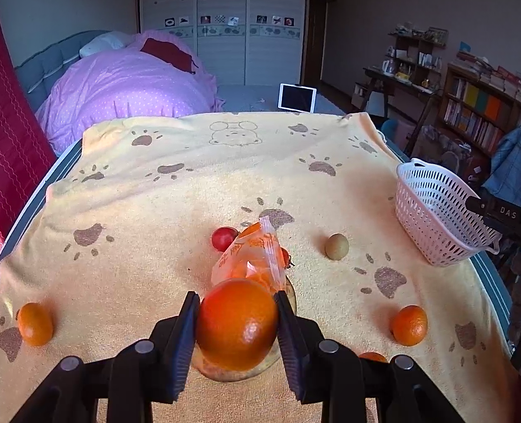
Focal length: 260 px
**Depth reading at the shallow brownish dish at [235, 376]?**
6.3 inches

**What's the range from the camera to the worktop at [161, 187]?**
13.2 inches

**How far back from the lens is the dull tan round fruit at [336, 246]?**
10.7 inches

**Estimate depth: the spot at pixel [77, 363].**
2.1 inches

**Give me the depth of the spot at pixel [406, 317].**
7.7 inches

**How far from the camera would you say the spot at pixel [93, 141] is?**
17.1 inches

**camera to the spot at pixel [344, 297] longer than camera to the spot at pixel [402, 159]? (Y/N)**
N

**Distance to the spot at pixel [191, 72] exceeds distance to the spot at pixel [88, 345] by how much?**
58.4 inches

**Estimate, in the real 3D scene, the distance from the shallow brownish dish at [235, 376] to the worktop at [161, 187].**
10.4 inches

